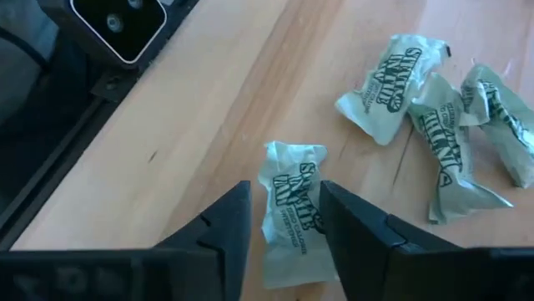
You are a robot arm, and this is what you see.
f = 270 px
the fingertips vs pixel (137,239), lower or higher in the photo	higher
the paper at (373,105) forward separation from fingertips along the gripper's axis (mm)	21
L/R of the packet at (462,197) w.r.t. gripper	right
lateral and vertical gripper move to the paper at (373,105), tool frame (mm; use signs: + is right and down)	[36, -32]
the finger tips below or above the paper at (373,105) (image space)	below
